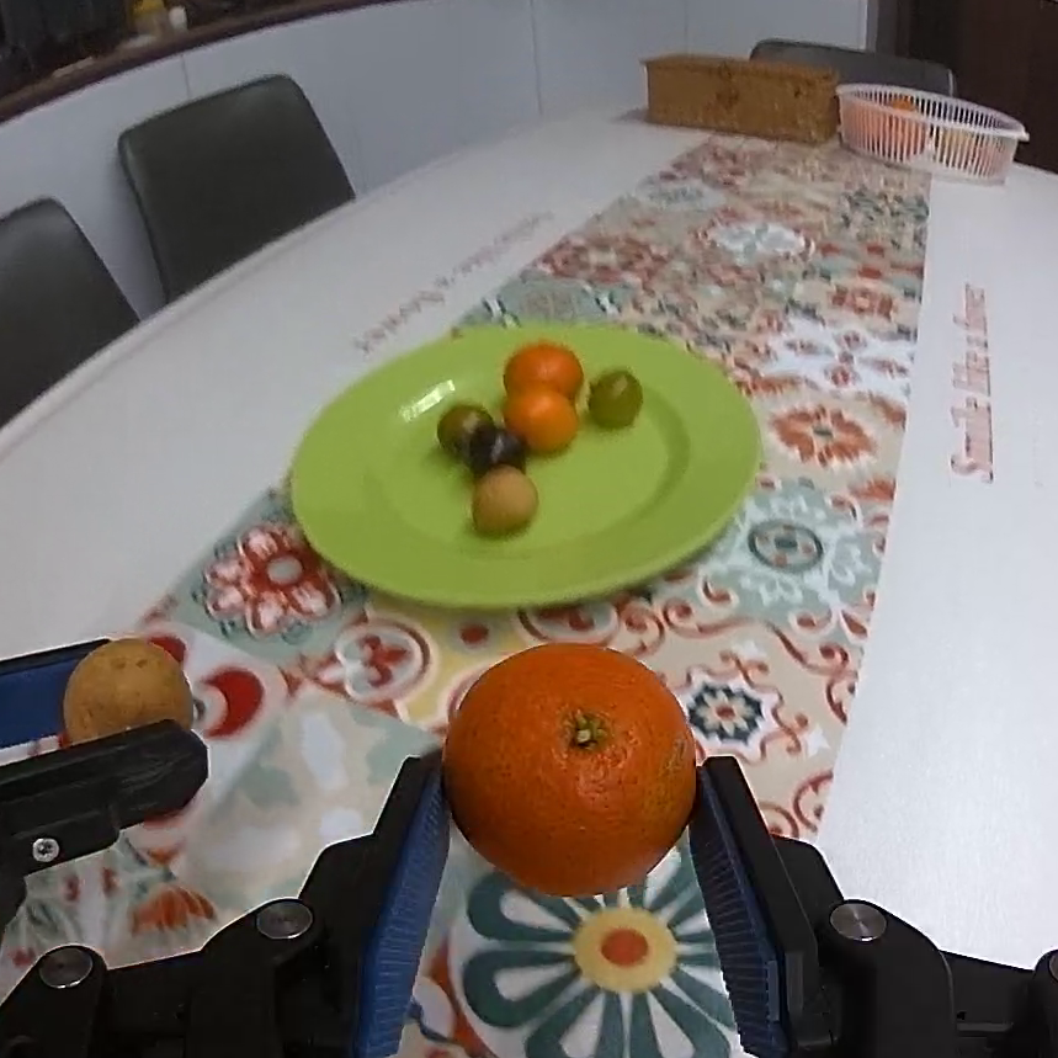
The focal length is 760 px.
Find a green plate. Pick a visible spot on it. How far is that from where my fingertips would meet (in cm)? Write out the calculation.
Where the fingertips would meet: pixel (576, 781), depth ~ 12.9 cm
Green plate: pixel (636, 499), depth ~ 33.4 cm
Ahead = object depth - fingertip depth = 33.4 - 12.9 = 20.5 cm
Right of the fingertips ~ 2.8 cm
Down from the fingertips ~ -6.8 cm
Total distance = sqrt(ahead**2 + right**2 + down**2) = sqrt(20.5**2 + 2.8**2 + (-6.8)**2) = 21.8 cm
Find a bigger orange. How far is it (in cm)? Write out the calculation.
Pixel: (568, 755)
Edge pixels: (444, 769), (695, 769)
Span in the image = 695 - 444 = 251 px
Physical span ~ 4.0 cm
Distance from the camera = focal length * physical span / span in the image = 760 * 4.0 / 251 = 12.1 cm
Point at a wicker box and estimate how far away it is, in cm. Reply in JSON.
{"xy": [705, 94], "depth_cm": 86.8}
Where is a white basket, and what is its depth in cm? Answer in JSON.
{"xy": [930, 132], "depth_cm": 72.6}
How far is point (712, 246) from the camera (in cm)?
56.5
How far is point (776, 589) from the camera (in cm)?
29.9
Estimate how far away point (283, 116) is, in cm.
102.9
